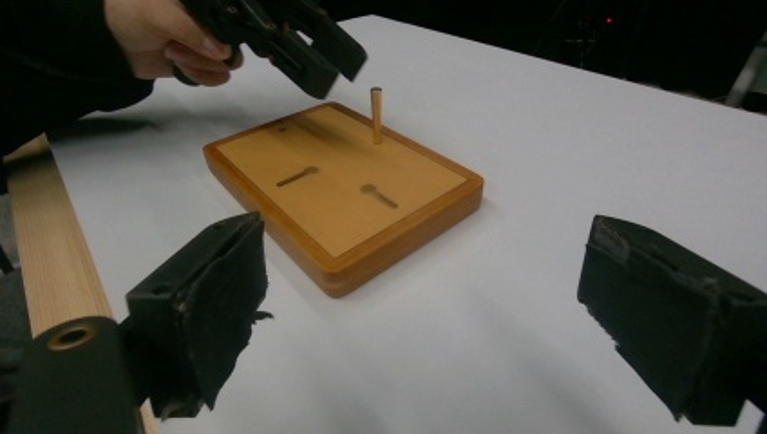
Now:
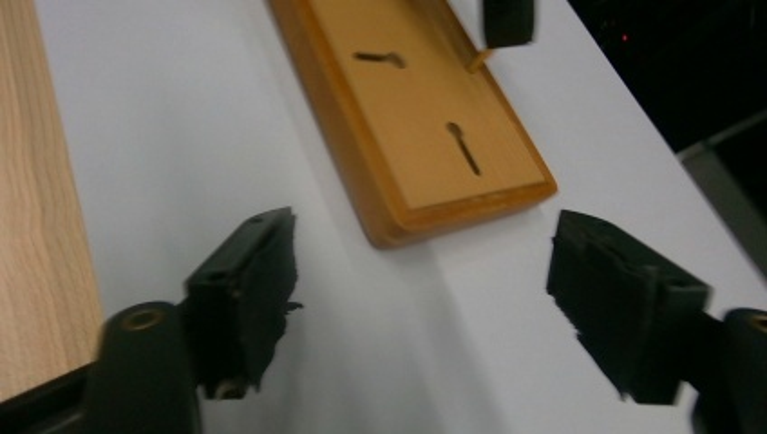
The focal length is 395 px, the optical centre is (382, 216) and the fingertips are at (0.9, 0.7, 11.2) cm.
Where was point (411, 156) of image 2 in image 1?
[332, 223]
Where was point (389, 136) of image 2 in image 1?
[312, 219]
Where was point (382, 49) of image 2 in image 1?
[298, 169]
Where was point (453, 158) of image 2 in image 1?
[370, 208]
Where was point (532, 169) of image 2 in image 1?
[451, 177]
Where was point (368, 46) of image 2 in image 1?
[287, 173]
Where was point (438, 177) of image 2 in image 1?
[357, 226]
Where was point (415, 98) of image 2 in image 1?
[330, 185]
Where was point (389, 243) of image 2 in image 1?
[335, 288]
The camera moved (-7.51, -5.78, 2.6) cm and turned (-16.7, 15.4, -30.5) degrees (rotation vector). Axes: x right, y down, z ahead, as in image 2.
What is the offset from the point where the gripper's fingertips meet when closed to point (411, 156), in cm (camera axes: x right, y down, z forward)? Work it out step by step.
Match in image 1: (332, 223)
Lens distortion: small
With the camera's turn undone = (332, 223) rotated by (16.7, -15.4, 30.5) degrees = (253, 46)
Parallax in x = 253 − 411 = -158 px
Pixels from centre = 253 − 382 = -129 px
Depth = (focal length × move right − pixels from centre × move ahead) ÷ parallax = (395 × (-7.51) − (-129) × 2.6) ÷ (-158) = (-2966.45 − (-335.4)) ÷ (-158) = -2631.05 ÷ (-158) = 16.7 cm
Right of the camera = (x − centre x) × depth ÷ focal length = (411 − 382) × 16.7 ÷ 395 = 1.2 cm
Down from the camera = (y − centre y) × depth ÷ focal length = (156 − 216) × 16.7 ÷ 395 = -2.5 cm
Offset = (right, down, depth) − fingertips = (1.2, -2.5, 16.7) − (0.9, 0.7, 11.2) = (0.3, -3.2, 5.5) cm
Between the fingers? no
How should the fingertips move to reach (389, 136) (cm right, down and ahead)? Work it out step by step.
Match in image 1: (312, 219)
Lens distortion: small
With the camera's turn undone = (312, 219) rotated by (16.7, -15.4, 30.5) degrees = (234, 28)
Parallax in x = 234 − 389 = -155 px
Pixels from centre = 234 − 382 = -148 px
Depth = (focal length × move right − pixels from centre × move ahead) ÷ parallax = (395 × (-7.51) − (-148) × 2.6) ÷ (-155) = (-2966.45 − (-384.8)) ÷ (-155) = -2581.65 ÷ (-155) = 16.7 cm
Right of the camera = (x − centre x) × depth ÷ focal length = (389 − 382) × 16.7 ÷ 395 = 0.3 cm
Down from the camera = (y − centre y) × depth ÷ focal length = (136 − 216) × 16.7 ÷ 395 = -3.4 cm
Offset = (right, down, depth) − fingertips = (0.3, -3.4, 16.7) − (0.9, 0.7, 11.2) = (-0.6, -4.1, 5.5) cm
Between the fingers? no
